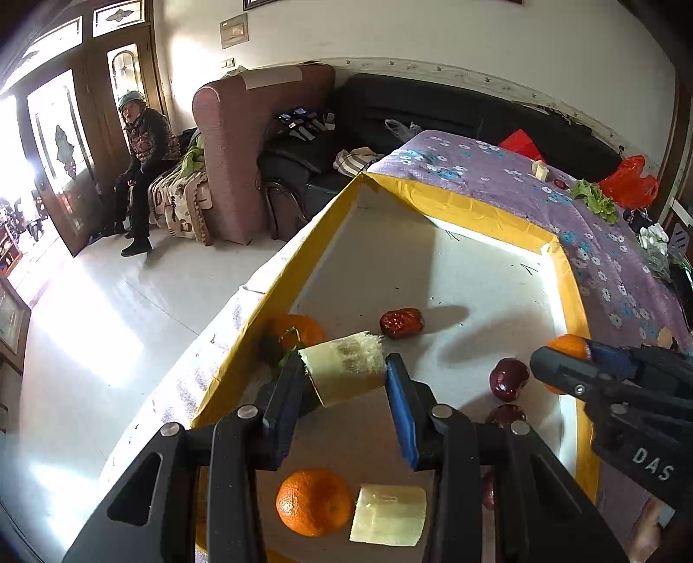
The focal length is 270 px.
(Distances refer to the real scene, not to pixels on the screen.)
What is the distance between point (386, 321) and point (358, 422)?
0.07 m

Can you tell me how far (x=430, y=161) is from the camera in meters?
0.41

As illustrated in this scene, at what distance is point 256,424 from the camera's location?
7.3cm

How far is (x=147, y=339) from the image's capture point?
3.408ft

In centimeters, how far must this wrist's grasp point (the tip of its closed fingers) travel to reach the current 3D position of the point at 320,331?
3.3

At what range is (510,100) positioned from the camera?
1.01m

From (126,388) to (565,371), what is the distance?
1416 mm

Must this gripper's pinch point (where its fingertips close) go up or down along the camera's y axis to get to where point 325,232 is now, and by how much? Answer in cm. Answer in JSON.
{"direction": "up", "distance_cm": 8.3}

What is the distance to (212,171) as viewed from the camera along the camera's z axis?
107.2cm

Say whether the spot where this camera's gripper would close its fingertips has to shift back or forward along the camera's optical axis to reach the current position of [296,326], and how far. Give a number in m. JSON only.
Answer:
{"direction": "forward", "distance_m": 0.019}

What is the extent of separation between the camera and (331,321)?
18.8cm

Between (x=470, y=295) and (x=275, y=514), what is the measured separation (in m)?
0.21

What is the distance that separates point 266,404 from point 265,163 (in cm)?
128.7

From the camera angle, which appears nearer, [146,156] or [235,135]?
[235,135]

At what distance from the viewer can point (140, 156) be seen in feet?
4.36

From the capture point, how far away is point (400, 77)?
3.801ft

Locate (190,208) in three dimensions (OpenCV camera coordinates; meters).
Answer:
(-0.867, -0.467, 1.262)

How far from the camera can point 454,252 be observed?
9.50 inches

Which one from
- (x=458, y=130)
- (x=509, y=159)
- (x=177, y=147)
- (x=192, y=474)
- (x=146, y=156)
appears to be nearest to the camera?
(x=192, y=474)

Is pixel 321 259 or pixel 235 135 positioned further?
pixel 235 135

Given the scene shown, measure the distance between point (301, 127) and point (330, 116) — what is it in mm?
283

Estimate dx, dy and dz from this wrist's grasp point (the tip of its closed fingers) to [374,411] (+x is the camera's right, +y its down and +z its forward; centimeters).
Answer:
(1.8, 3.7, 1.7)

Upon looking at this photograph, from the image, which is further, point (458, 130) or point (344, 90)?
point (344, 90)

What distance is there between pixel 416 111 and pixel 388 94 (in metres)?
0.19

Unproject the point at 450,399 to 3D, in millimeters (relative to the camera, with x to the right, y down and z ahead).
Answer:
(68, 69, 152)

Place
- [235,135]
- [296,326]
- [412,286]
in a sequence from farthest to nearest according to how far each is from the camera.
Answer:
[235,135] > [412,286] > [296,326]

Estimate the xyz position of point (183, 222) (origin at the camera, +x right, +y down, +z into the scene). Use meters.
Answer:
(-1.003, -0.427, 1.403)
